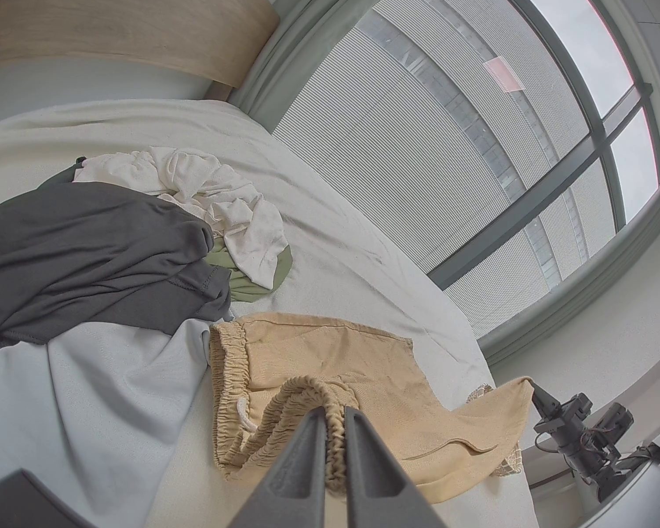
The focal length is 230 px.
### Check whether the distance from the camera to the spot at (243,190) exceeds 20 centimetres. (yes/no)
yes

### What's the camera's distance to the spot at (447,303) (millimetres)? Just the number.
1242

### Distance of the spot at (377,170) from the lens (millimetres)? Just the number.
1187

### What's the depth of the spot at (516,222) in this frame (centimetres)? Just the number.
114.2

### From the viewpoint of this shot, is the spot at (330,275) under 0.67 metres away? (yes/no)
yes

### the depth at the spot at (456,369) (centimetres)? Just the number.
64.9

